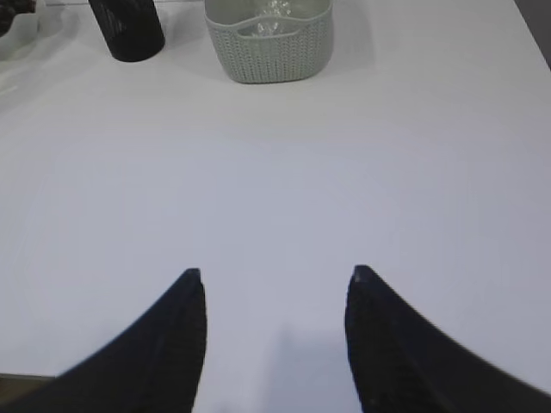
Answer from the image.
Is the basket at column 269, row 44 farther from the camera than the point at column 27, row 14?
no
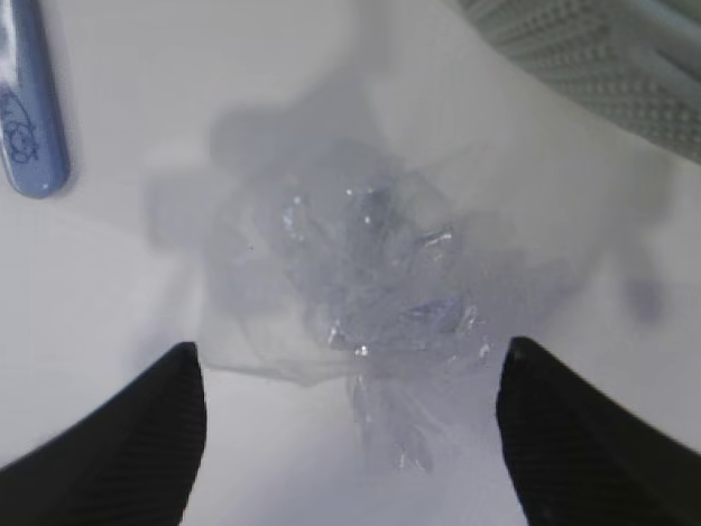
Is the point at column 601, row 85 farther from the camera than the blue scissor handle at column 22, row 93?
no
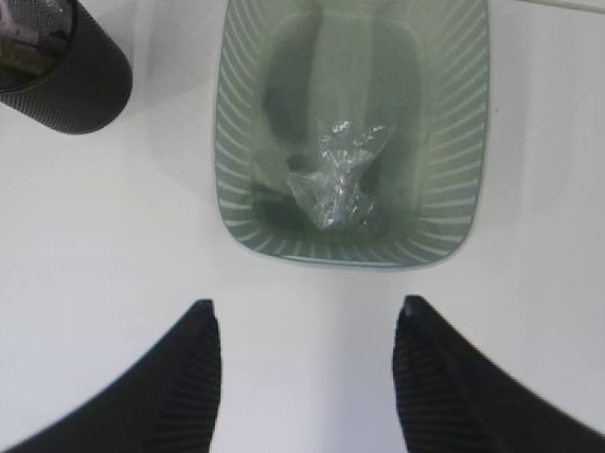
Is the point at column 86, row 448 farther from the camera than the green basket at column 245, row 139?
no
